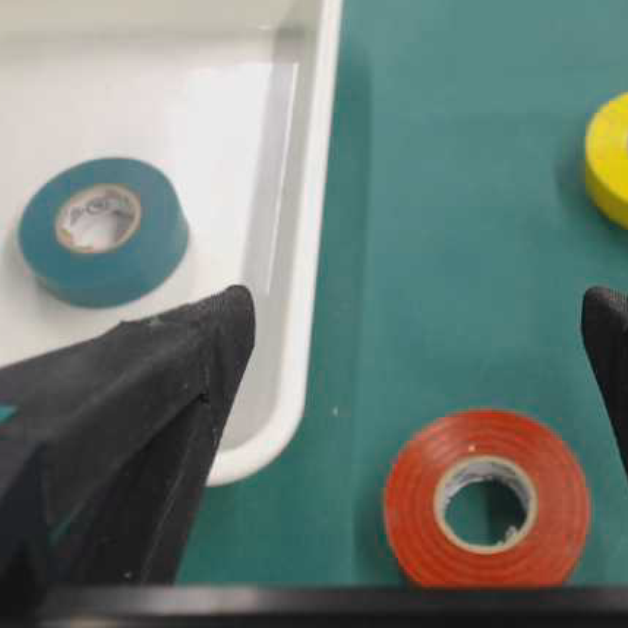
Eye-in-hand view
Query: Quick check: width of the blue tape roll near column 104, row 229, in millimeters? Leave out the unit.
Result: 68
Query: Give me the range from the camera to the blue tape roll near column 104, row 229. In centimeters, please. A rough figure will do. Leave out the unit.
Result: 43
